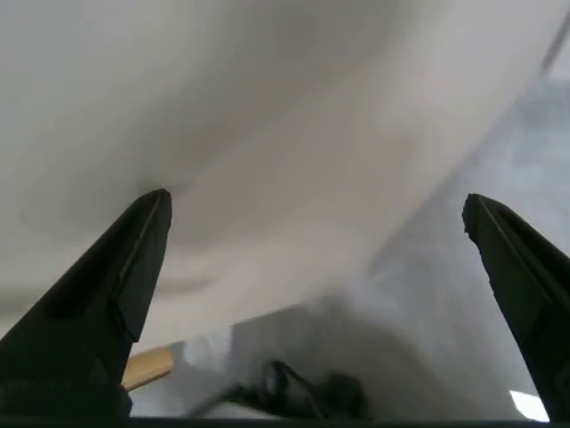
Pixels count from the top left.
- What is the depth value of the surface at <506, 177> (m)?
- 0.584 m.
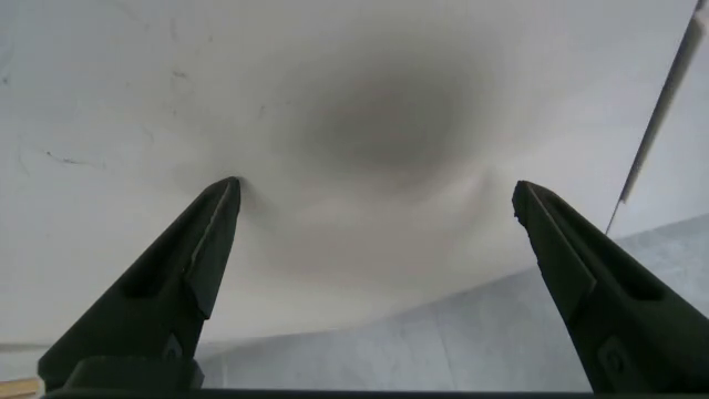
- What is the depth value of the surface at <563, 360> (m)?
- 0.524 m.
